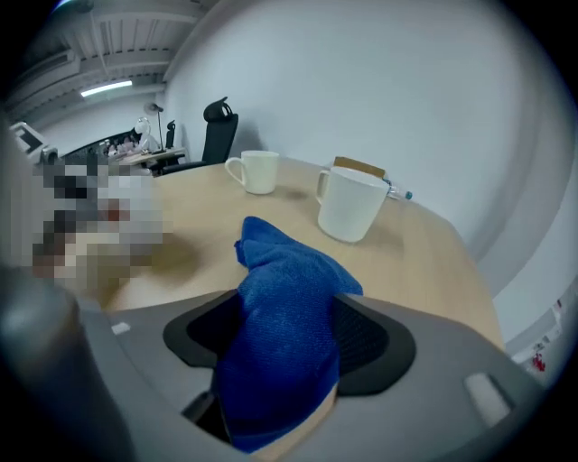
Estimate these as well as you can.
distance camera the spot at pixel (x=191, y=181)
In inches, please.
Around 13.3 in.
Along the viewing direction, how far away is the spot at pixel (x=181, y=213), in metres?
Approximately 0.211 m.
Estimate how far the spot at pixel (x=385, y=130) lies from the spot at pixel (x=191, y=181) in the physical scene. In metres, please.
approx 0.743 m
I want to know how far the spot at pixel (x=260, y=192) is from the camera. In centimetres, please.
That's 29.9 cm.
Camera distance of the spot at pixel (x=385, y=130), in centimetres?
Roughly 42.6 cm from the viewpoint.
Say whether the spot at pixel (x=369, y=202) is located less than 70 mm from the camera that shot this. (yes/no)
No.
